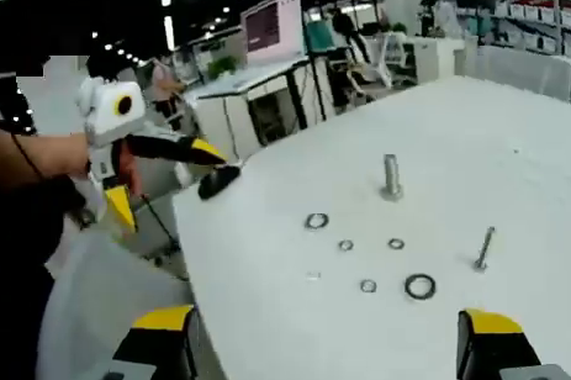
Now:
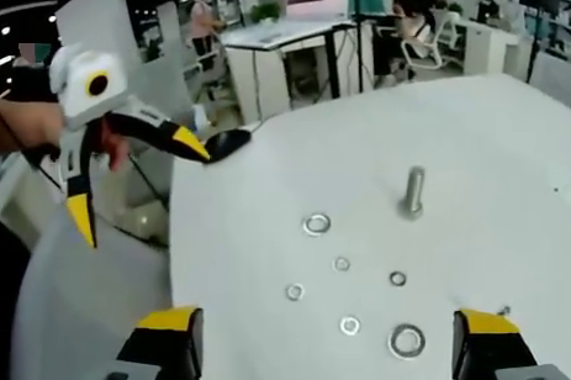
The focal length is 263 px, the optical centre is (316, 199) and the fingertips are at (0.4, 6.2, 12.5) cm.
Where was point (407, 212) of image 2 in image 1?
[391, 195]
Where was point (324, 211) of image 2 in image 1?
[320, 211]
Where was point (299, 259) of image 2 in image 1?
[307, 252]
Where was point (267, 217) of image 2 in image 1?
[269, 227]
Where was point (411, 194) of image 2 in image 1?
[390, 179]
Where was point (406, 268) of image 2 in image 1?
[401, 235]
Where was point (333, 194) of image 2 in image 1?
[324, 196]
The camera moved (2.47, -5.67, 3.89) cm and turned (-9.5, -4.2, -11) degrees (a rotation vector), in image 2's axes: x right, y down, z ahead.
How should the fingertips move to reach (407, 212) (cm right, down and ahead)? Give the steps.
Same point in image 1: (391, 195)
Lens distortion: small
With the camera's turn undone = (391, 195) rotated by (9.5, 4.2, 11) degrees = (417, 167)
Disparity in y = 167 − 212 = -45 px
Pixels from centre = 167 − 199 = -32 px
Depth = (focal length × move down − pixels from centre × move ahead) ÷ disparity = (263 × (-5.67) − (-32) × 3.89) ÷ (-45) = (-1491.21 − (-124.48)) ÷ (-45) = -1366.73 ÷ (-45) = 30.4 cm
Right of the camera ≈ 11.1 cm
Down from the camera ≈ 1.7 cm
Offset = (right, down, depth) − fingertips = (11.1, 1.7, 30.4) − (0.4, 6.2, 12.5) = (10.7, -4.5, 17.9) cm
Between the fingers? no
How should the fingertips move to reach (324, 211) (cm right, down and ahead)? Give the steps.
Same point in image 1: (320, 211)
Lens distortion: small
With the camera's turn undone = (320, 211) rotated by (9.5, 4.2, 11) degrees = (341, 170)
Disparity in y = 170 − 211 = -41 px
Pixels from centre = 170 − 199 = -29 px
Depth = (focal length × move down − pixels from centre × move ahead) ÷ disparity = (263 × (-5.67) − (-29) × 3.89) ÷ (-41) = (-1491.21 − (-112.81)) ÷ (-41) = -1378.4 ÷ (-41) = 33.6 cm
Right of the camera = (x − centre x) × depth ÷ focal length = (324 − 316) × 33.6 ÷ 263 = 1.0 cm
Down from the camera = (y − centre y) × depth ÷ focal length = (211 − 199) × 33.6 ÷ 263 = 1.5 cm
Offset = (right, down, depth) − fingertips = (1.0, 1.5, 33.6) − (0.4, 6.2, 12.5) = (0.6, -4.7, 21.1) cm
Between the fingers? no
